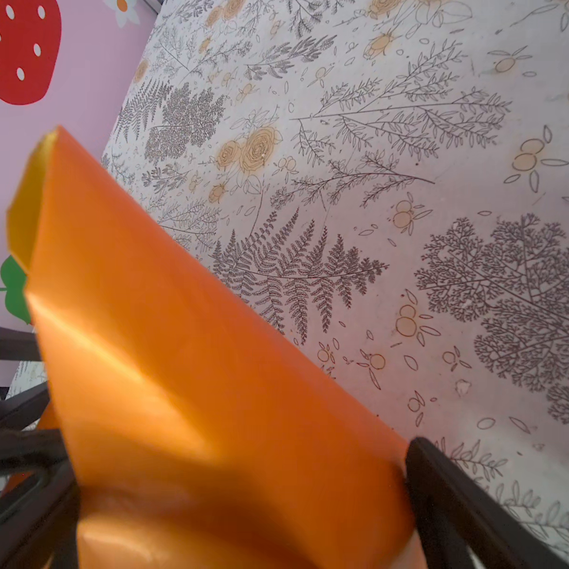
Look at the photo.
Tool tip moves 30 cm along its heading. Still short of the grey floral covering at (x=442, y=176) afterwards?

no

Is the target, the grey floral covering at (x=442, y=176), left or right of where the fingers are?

right

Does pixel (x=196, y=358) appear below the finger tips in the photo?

no

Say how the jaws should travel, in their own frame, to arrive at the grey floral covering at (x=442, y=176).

right: 10.4 cm, up: 5.5 cm, forward: 12.9 cm

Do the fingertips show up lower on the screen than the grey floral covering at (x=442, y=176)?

yes

